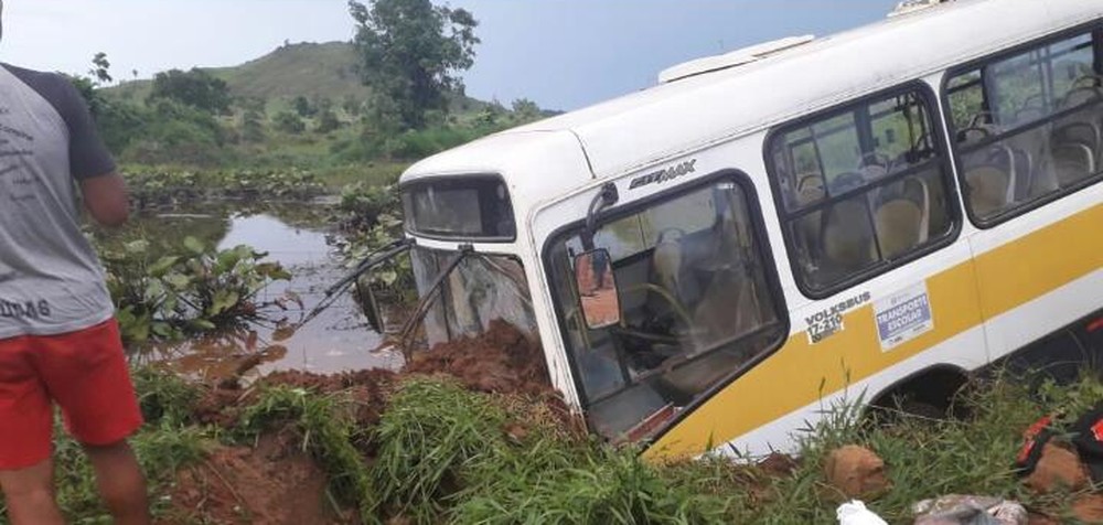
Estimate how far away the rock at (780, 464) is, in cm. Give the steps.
Opposite edges: (759, 462), (796, 467)
Physical size ~ 14.8 cm
Apparent size = sqrt((796 - 759)**2 + (467 - 462)**2) = 37 px
Focal length ~ 1000 px
Depth = focal length * physical size / apparent size = 1000 * 14.8 / 37 = 400.0 cm
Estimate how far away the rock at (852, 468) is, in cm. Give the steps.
Opposite edges: (825, 470), (885, 470)
Physical size ~ 21.3 cm
Apparent size = 885 - 825 = 60 px
Depth = focal length * physical size / apparent size = 1000 * 21.3 / 60 = 355.0 cm
